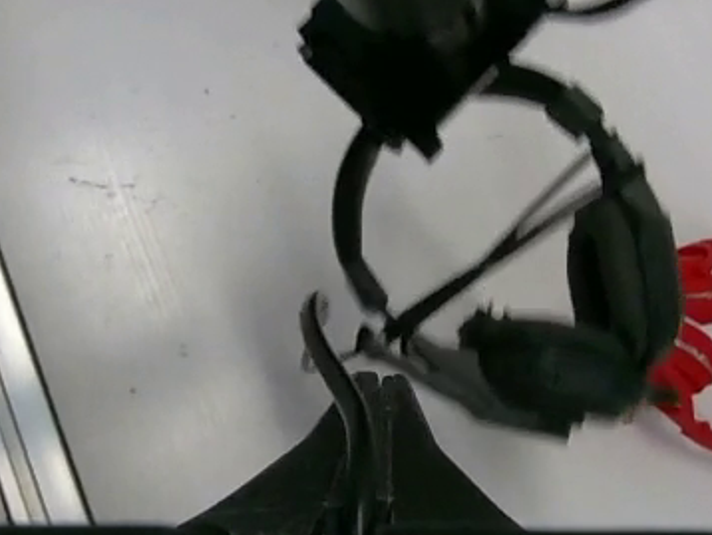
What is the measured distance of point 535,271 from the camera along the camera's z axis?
0.609 metres

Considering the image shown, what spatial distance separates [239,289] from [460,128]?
225 millimetres

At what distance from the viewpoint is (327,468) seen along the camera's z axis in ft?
0.310

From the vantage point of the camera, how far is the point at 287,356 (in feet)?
1.748

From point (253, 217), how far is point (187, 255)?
2.11 inches

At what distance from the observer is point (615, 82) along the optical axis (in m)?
0.691

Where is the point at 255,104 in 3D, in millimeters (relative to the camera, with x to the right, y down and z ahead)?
(-73, -119, 582)

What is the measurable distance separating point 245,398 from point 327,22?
10.81 inches

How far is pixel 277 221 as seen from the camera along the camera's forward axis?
560 mm

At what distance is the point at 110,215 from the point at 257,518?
1.571 ft

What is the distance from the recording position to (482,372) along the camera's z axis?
0.372 metres

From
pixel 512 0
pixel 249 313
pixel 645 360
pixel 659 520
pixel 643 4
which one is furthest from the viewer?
pixel 643 4

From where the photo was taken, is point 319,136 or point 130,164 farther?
point 319,136

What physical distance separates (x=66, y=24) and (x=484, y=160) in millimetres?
322

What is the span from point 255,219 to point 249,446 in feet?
0.513

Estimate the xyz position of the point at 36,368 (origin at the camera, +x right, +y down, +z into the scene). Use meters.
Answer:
(-0.195, 0.062, 0.490)

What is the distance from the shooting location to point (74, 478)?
0.477 meters

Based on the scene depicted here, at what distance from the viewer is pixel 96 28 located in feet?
1.852

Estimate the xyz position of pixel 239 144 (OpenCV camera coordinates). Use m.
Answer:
(-0.083, -0.088, 0.570)

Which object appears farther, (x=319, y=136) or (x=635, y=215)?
(x=319, y=136)

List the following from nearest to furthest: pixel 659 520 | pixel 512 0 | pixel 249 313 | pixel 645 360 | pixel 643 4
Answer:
pixel 512 0
pixel 645 360
pixel 249 313
pixel 659 520
pixel 643 4

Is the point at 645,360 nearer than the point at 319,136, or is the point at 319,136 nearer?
the point at 645,360

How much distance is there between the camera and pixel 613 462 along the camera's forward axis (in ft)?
1.897
